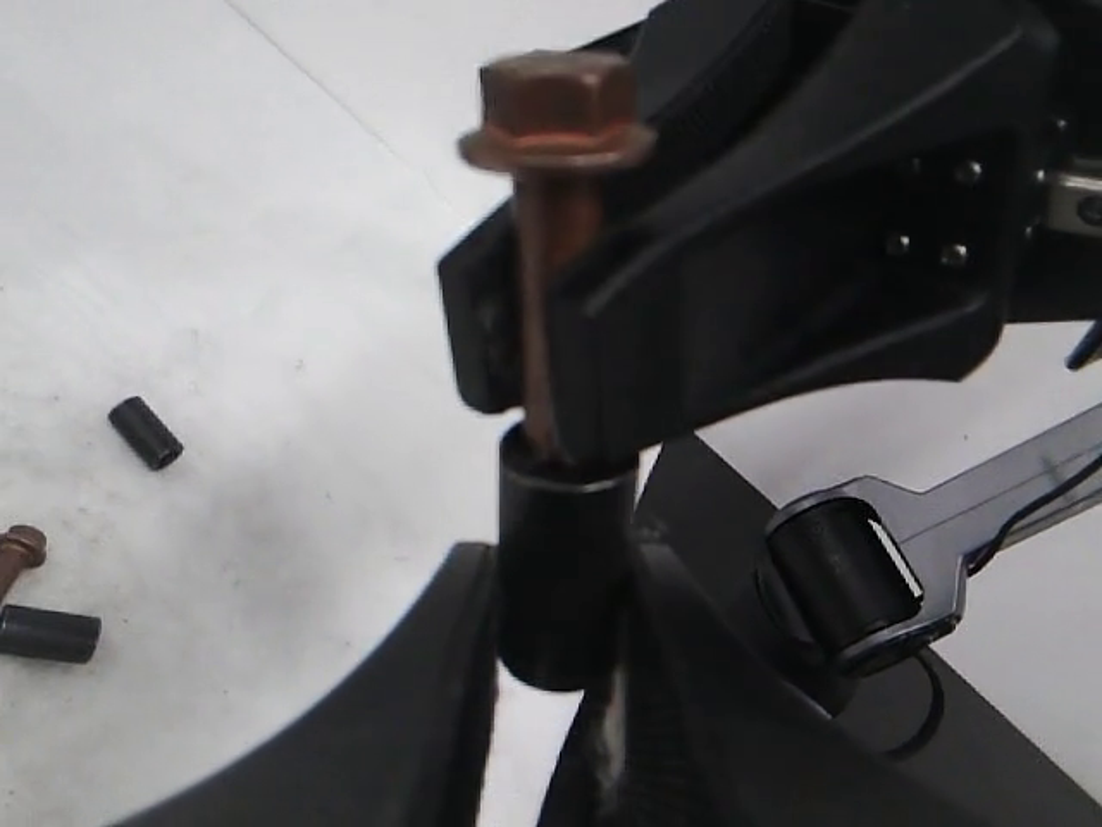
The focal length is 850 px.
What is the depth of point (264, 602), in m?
0.401
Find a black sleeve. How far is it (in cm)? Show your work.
Position in the image: (560, 578)
Endpoints: (499, 556), (629, 562)
Size in pixels = √((629 − 499)² + (562 − 556)²) = 130 px
Actual size ≈ 1.7 cm
Depth = focal length × actual size ÷ size in pixels = 850 × 1.7 ÷ 130 = 11.1 cm
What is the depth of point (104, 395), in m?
0.420
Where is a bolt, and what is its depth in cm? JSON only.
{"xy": [548, 278], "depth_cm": 8.6}
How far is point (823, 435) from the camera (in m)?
0.751
